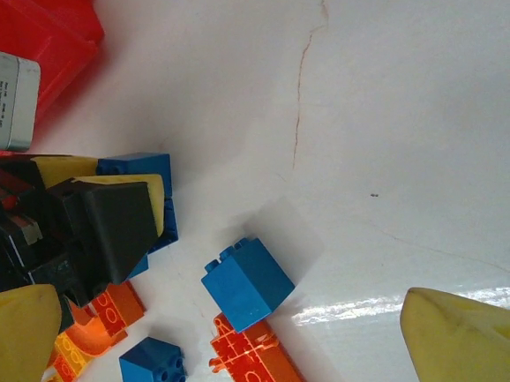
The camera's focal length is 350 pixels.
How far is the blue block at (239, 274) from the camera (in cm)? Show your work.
Physical size ≈ 4.3 cm
Opposite edges: (222, 252), (269, 313)
Apparent size = √((269 - 222)² + (313 - 252)²) = 77 px
Depth = focal length × physical size / apparent size = 350 × 4.3 / 77 = 19.5 cm
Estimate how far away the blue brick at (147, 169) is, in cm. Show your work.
Physical size ≈ 4.3 cm
Opposite edges: (111, 157), (171, 177)
Apparent size = √((171 - 111)² + (177 - 157)²) = 63 px
Depth = focal length × physical size / apparent size = 350 × 4.3 / 63 = 23.9 cm
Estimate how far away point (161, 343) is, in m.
0.29
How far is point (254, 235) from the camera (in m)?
0.22
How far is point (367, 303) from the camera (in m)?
0.19
